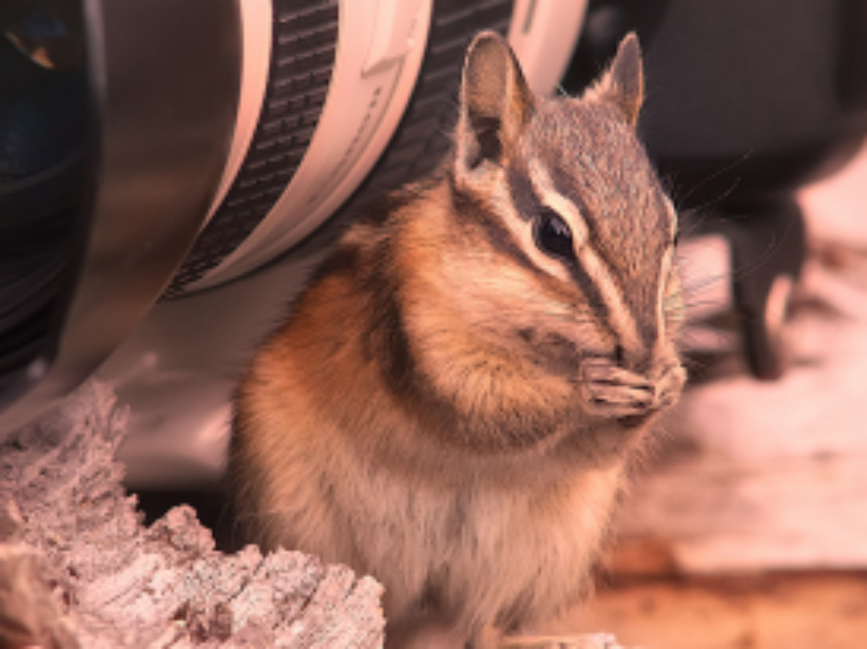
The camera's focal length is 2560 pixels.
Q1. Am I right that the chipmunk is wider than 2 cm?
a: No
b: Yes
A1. b: Yes

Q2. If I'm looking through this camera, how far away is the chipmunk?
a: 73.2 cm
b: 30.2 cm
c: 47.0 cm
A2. b: 30.2 cm

